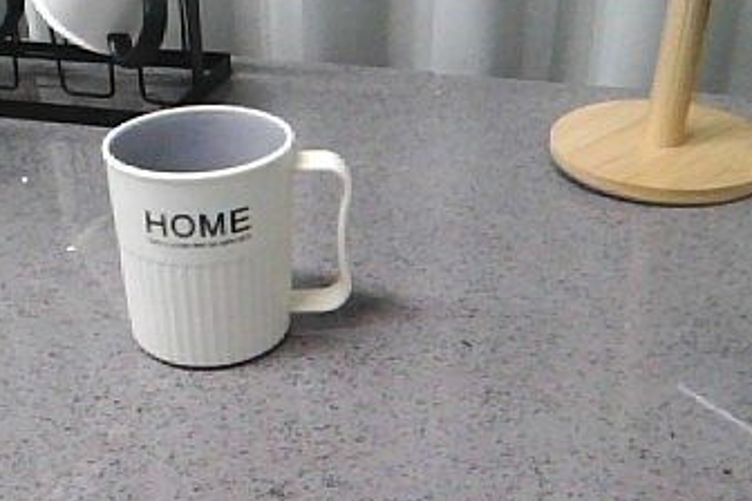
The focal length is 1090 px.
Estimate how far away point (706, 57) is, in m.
0.713
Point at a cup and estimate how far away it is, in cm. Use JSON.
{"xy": [209, 233], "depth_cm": 43.1}
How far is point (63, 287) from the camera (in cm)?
55.3
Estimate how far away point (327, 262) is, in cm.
54.8
